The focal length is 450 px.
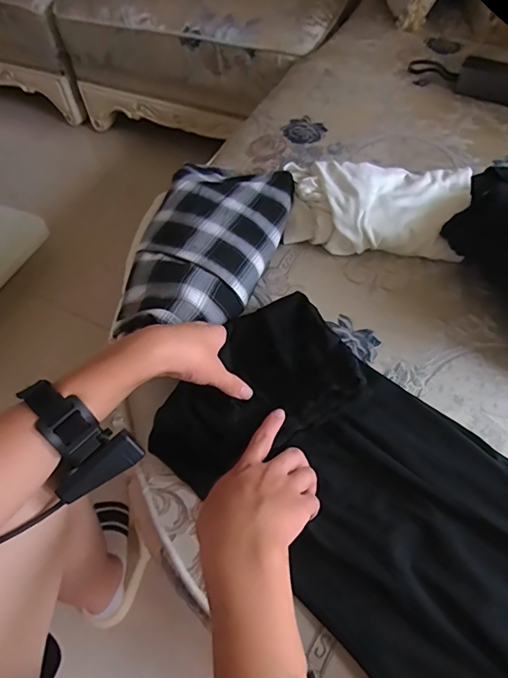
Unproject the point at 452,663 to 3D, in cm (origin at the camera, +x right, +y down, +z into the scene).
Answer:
(16.4, 26.8, 36.3)

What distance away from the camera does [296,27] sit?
1.106 m

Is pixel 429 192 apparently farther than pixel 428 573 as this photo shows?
Yes

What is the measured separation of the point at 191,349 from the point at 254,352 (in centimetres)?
11.5

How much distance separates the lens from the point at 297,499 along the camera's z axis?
1.156ft

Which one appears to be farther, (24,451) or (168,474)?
(168,474)

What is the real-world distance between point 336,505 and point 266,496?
13.0cm

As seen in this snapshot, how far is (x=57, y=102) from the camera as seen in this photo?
59.14 inches

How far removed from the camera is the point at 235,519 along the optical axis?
11.81 inches

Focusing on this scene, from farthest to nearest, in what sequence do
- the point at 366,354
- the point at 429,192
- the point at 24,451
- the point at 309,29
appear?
1. the point at 309,29
2. the point at 429,192
3. the point at 366,354
4. the point at 24,451

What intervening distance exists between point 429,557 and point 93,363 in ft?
1.098

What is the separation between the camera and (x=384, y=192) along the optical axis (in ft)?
2.074

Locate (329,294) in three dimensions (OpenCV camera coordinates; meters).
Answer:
(0.098, -0.058, 0.595)

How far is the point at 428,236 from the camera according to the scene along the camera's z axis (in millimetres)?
600

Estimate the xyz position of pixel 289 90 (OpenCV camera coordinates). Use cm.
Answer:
(7.1, -49.6, 93.0)

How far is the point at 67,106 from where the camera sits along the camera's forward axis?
1495 millimetres

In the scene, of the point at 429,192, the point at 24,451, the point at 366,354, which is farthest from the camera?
the point at 429,192

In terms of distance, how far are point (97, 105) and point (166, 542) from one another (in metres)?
1.433

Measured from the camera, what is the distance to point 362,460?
0.449 metres

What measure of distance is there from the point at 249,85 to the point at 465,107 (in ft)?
1.877

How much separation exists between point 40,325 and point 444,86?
1.096 meters

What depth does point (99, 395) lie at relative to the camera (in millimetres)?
347

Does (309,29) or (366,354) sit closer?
(366,354)
